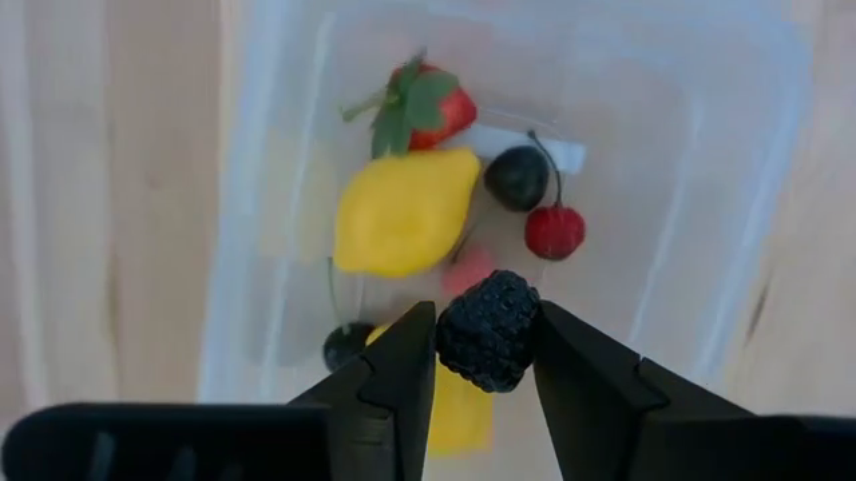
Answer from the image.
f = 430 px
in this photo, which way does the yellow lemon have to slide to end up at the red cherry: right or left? right
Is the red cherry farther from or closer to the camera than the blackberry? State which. farther
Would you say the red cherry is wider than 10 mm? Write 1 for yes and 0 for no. 1
